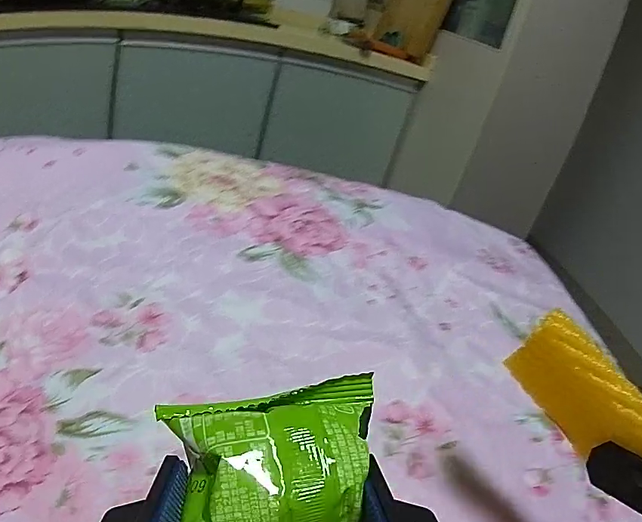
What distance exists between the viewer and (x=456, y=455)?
223 mm

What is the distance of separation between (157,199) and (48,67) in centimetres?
77.5

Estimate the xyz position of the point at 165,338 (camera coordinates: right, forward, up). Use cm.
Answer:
(-8.0, 22.8, -3.9)

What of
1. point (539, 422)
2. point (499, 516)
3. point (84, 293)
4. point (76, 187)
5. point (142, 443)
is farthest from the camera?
point (76, 187)

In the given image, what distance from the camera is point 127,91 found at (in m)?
0.933

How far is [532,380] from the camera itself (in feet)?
0.524

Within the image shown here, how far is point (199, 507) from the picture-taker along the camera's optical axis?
0.094m

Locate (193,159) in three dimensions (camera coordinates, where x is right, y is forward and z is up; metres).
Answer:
(-0.110, 0.400, 0.093)

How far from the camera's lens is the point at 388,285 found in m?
0.335

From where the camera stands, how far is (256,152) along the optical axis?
1137 mm

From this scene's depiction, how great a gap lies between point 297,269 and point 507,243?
0.294 meters

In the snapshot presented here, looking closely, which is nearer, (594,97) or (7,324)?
(7,324)

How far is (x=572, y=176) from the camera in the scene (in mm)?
2218

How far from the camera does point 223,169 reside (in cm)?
40.0

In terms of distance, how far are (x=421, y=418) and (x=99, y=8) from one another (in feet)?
3.462

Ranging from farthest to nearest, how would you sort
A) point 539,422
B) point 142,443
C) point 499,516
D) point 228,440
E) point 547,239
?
point 547,239 > point 539,422 > point 499,516 > point 142,443 > point 228,440

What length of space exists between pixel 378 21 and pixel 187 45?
66.1cm

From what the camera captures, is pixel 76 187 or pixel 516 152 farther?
pixel 516 152

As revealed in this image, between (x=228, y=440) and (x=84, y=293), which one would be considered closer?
(x=228, y=440)

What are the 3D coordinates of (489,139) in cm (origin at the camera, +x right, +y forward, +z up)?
(38.3, 99.4, 28.8)

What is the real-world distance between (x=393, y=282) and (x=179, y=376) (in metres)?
0.182

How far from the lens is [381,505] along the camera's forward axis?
0.285 feet

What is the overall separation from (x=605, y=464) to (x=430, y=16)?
118.9 cm
